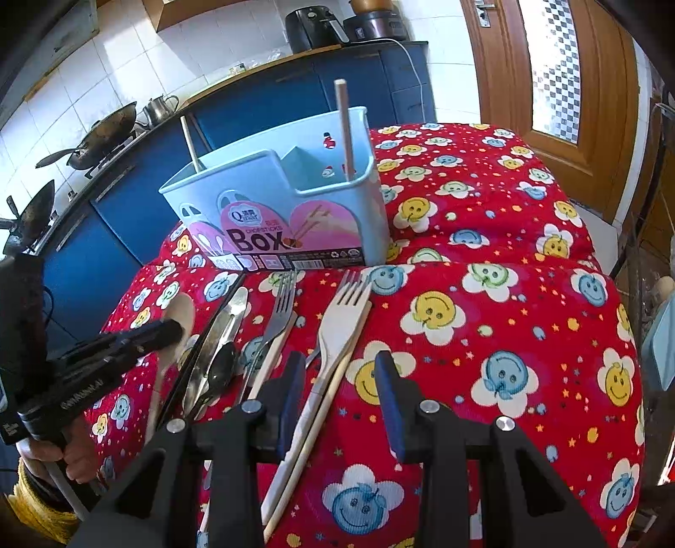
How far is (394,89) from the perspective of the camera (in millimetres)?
922

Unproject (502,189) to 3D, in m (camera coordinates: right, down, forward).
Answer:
(0.166, -0.105, 0.208)

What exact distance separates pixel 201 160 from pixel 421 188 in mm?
228

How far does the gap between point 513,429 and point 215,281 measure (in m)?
0.27

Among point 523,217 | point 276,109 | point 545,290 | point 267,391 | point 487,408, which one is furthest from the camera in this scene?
point 276,109

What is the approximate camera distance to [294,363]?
0.351 ft

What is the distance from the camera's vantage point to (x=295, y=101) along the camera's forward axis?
698 millimetres

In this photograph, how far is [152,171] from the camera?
1.725 feet

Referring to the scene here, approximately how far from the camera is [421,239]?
0.22 m

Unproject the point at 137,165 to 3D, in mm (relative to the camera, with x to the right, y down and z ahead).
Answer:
(-553, -350, 485)

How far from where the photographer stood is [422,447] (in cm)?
6.5

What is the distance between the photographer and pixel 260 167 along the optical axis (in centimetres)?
14.5

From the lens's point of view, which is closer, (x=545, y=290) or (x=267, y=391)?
(x=267, y=391)

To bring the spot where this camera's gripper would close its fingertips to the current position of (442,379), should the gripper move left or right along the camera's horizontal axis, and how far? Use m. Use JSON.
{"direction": "right", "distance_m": 0.056}

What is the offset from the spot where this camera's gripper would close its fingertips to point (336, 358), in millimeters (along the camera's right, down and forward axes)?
(-2, 2, 17)

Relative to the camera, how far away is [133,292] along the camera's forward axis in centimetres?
29.6

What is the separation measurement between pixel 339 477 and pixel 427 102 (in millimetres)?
1607

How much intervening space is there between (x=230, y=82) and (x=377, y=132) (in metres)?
0.52

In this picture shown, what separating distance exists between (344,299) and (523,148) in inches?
13.64

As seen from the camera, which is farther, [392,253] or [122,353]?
[392,253]

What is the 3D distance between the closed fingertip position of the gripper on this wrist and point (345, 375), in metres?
0.02

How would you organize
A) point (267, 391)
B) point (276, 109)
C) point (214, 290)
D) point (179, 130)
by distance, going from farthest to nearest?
point (276, 109) > point (179, 130) > point (214, 290) > point (267, 391)

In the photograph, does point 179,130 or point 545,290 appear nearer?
point 545,290

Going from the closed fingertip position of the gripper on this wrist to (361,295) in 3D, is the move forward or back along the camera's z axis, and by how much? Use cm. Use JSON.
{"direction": "forward", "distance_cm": 4.0}

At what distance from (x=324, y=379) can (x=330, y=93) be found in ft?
3.30

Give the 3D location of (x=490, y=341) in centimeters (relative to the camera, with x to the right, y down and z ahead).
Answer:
(8.9, 2.8, 13.1)

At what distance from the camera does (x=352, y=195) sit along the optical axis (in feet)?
0.51
